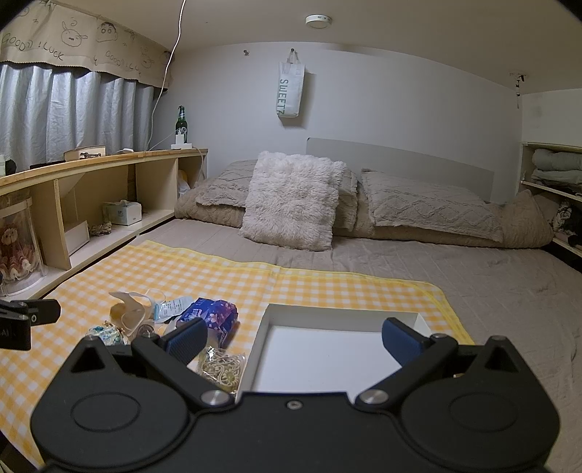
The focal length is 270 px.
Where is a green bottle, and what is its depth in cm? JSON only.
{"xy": [180, 125], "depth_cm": 130.9}
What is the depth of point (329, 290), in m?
0.69
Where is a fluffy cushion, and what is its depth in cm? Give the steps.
Position in the image: (291, 201)
Opposite edges: (248, 192), (335, 208)
Span in pixels = √((335 − 248)² + (208 − 192)²) = 88 px
True span ≈ 34.3 cm
Depth = focal length × true span ÷ span in pixels = 270 × 34.3 ÷ 88 = 105.2 cm
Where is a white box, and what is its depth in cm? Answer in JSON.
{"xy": [75, 232], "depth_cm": 65.2}
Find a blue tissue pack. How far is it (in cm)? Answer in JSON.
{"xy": [219, 314], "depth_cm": 47.2}
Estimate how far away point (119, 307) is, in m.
0.50
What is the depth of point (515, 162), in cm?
122.5
